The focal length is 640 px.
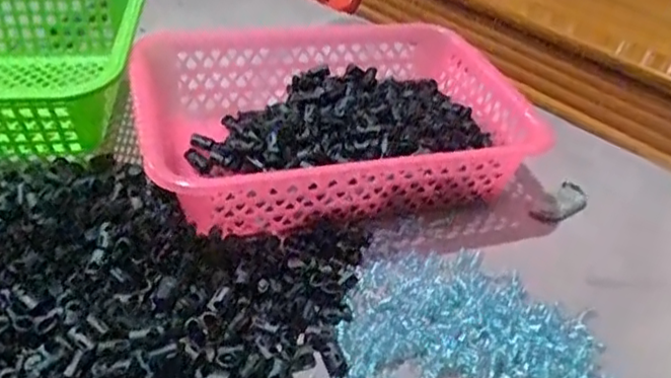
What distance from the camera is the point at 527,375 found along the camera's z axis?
0.402 m

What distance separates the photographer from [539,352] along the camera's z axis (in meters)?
0.411

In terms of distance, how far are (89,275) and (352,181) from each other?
18.8 centimetres

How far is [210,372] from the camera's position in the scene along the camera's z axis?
379 millimetres

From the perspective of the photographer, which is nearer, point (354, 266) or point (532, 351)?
point (532, 351)

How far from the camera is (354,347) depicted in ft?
1.344

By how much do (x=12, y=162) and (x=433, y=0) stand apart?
4.138 ft

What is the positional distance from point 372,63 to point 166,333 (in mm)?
344

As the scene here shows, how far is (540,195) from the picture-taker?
0.561m

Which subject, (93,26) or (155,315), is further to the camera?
(93,26)

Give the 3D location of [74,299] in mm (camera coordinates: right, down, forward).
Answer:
(-167, 71, 411)

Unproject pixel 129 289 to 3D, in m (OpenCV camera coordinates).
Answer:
(-0.133, 0.065, 0.414)

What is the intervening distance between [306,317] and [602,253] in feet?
0.814

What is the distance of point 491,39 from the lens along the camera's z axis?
1.531 m

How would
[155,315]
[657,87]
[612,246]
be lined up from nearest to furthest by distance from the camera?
[155,315] < [612,246] < [657,87]

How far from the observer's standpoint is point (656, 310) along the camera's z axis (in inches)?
18.70

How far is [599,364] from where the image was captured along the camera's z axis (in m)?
0.419

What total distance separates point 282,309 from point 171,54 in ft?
0.870

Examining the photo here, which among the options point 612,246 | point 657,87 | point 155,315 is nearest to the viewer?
point 155,315

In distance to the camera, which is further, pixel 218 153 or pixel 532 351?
pixel 218 153

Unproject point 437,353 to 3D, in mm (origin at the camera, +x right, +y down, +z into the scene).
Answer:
(65, 104, 409)

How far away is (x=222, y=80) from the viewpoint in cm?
58.7

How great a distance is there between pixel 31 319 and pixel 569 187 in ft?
1.424
